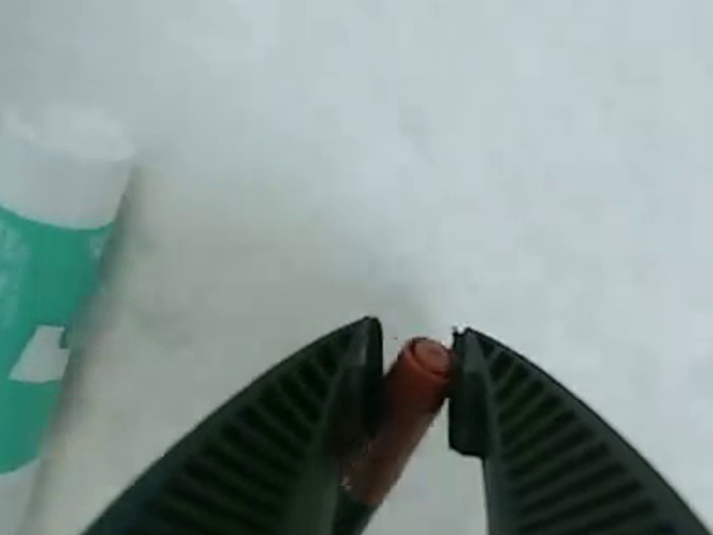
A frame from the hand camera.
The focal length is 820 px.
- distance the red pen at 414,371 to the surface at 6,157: 8.8 cm
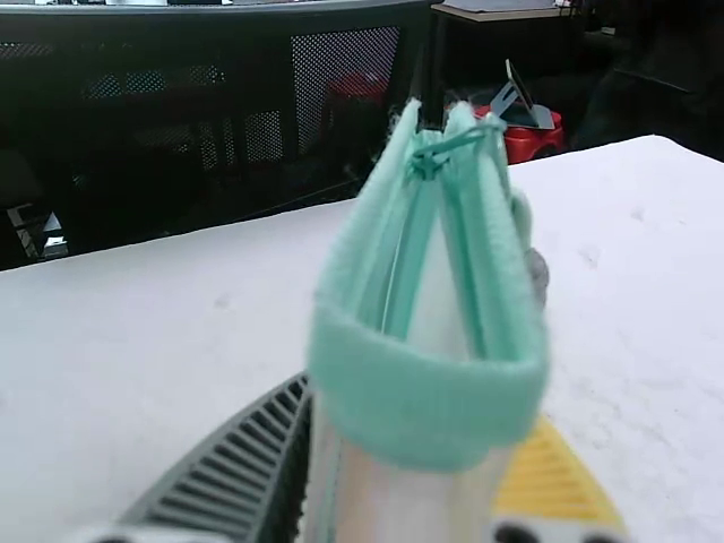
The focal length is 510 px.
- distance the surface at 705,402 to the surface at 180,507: 35.2 cm
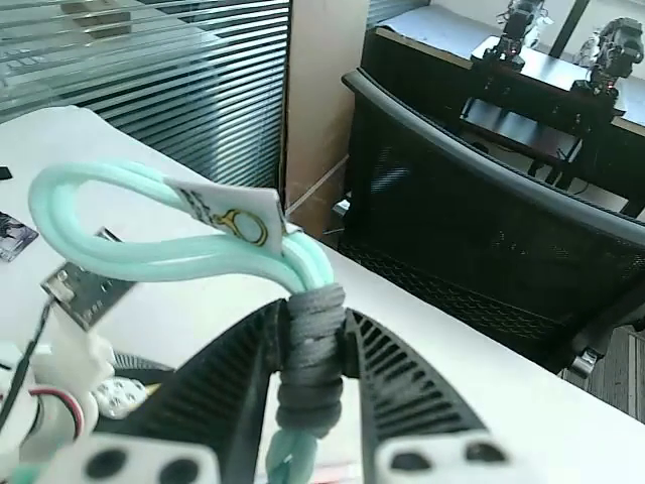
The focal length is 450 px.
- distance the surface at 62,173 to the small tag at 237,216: 5.4 cm
